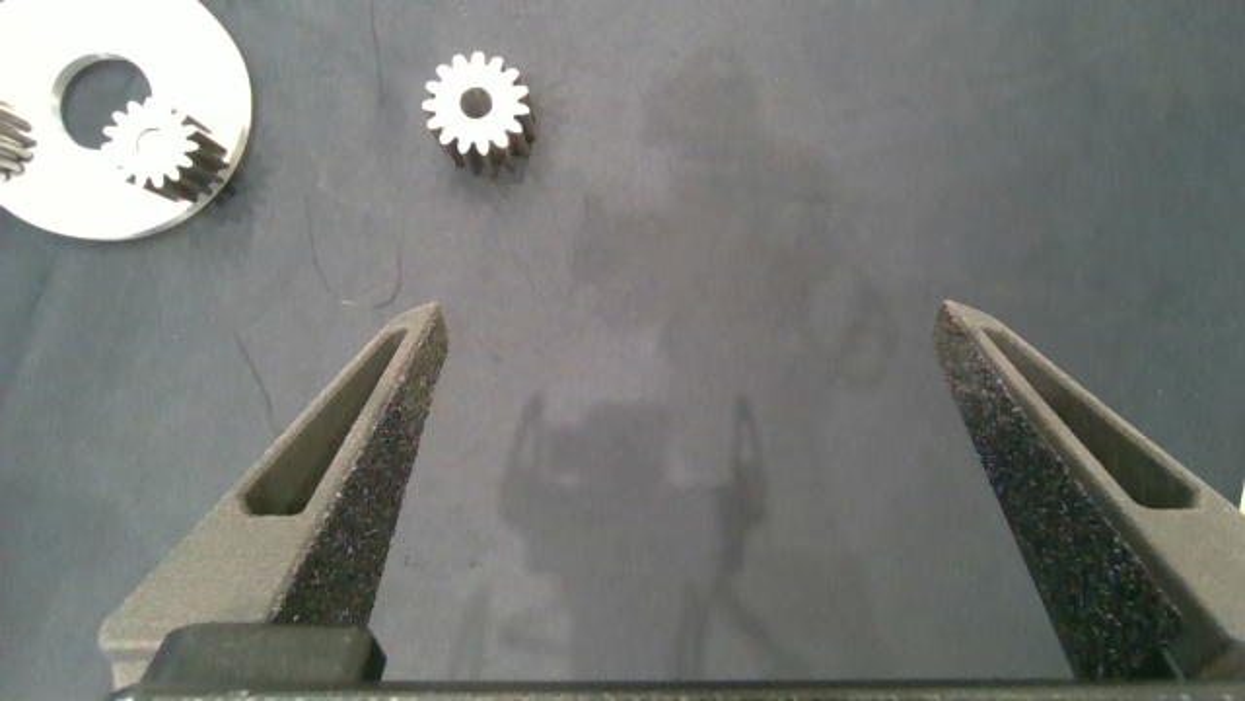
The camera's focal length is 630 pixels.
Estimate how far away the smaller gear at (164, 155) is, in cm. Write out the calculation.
Actual span ~ 3.7 cm
Edges: (146, 188), (186, 117)
Apparent span = sqrt((186 - 146)**2 + (188 - 117)**2) = 81 px
Depth = focal length * actual span / apparent span = 630 * 3.7 / 81 = 28.8 cm
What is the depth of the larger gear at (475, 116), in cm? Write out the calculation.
Actual span ~ 4.8 cm
Edges: (438, 139), (524, 86)
Apparent span = sqrt((524 - 438)**2 + (139 - 86)**2) = 101 px
Depth = focal length * actual span / apparent span = 630 * 4.8 / 101 = 29.9 cm
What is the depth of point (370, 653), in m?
0.07
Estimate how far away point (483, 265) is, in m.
0.32
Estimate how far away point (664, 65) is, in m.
0.33
